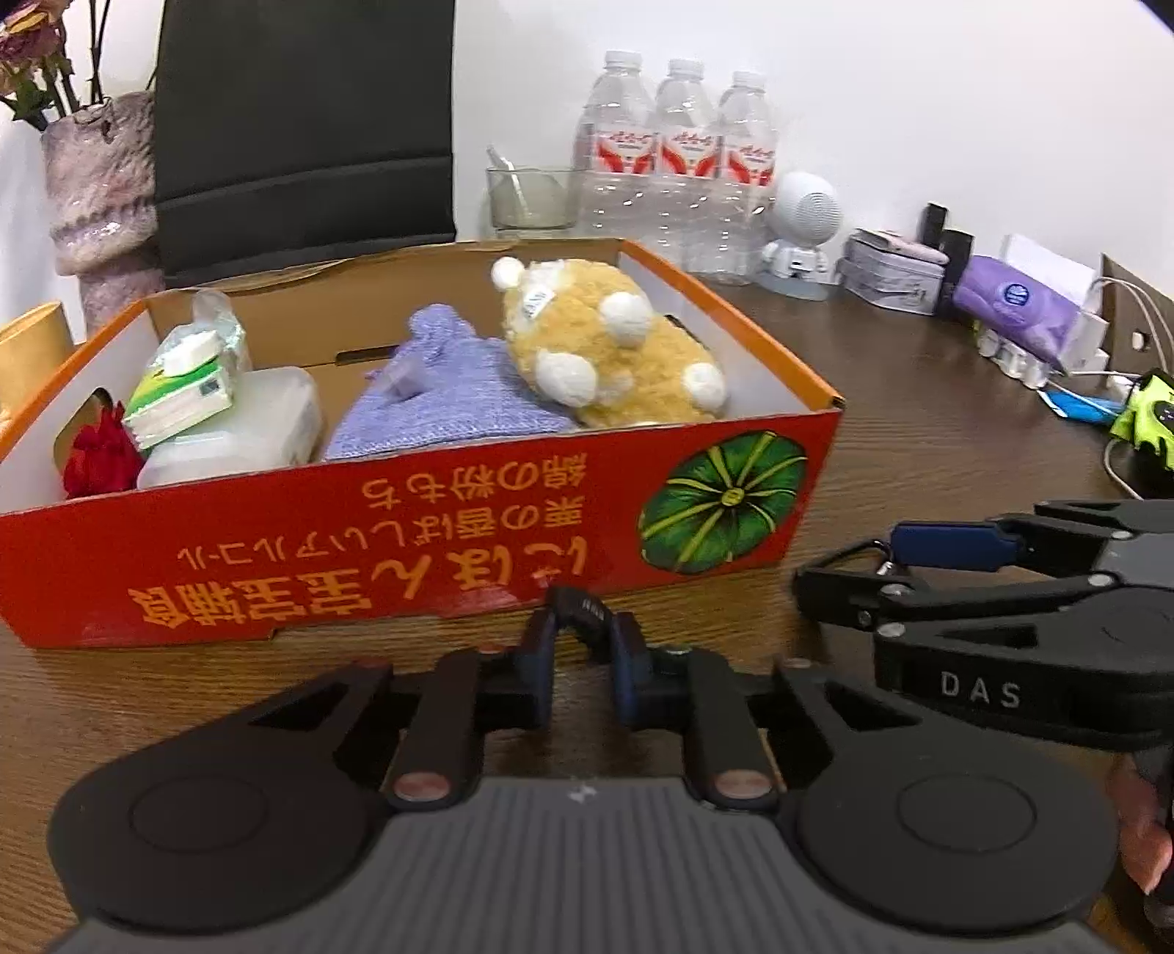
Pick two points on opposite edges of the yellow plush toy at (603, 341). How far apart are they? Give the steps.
Actual span ≈ 5.1 cm
Opposite edges: (550, 398), (646, 296)
Span in pixels = √((646 − 550)² + (398 − 296)²) = 140 px
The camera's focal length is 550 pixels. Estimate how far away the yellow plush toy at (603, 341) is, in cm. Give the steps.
Distance = focal length × actual span / span in pixels = 550 × 5.1 / 140 = 20.0 cm
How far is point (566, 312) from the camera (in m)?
0.18
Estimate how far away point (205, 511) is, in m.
0.12
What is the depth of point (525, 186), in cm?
45.2
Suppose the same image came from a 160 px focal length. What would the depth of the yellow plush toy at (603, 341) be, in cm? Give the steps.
Distance = focal length × actual span / span in pixels = 160 × 5.1 / 140 = 5.8 cm
